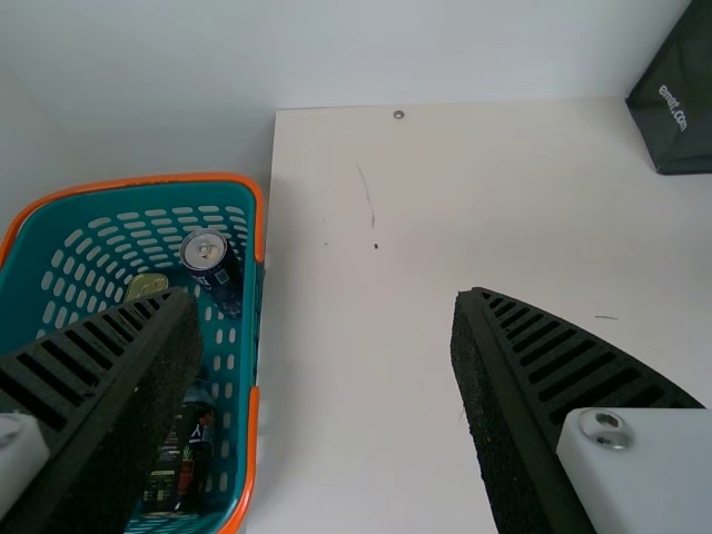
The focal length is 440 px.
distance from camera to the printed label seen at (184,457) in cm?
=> 47.6 cm
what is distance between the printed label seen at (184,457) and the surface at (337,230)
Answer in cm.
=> 30.7 cm
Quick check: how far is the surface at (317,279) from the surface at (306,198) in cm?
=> 11.2 cm
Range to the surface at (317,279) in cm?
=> 48.9 cm
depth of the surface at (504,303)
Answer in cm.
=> 10.8 cm
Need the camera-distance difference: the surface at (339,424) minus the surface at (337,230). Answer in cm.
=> -9.7 cm
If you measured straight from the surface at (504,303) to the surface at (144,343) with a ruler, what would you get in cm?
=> 8.4 cm
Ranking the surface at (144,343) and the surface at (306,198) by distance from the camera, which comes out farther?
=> The surface at (306,198)
